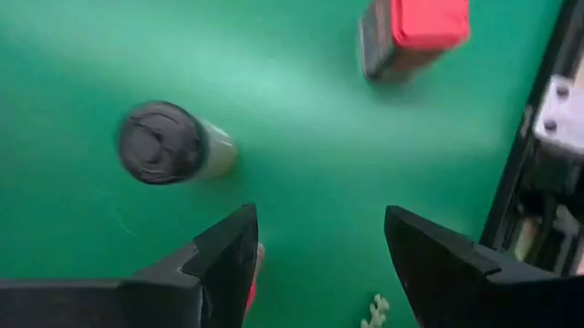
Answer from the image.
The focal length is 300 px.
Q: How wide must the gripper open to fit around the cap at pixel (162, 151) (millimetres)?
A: My estimate is 44 millimetres.
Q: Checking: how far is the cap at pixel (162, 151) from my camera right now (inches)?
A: Estimated at 6.0 inches.
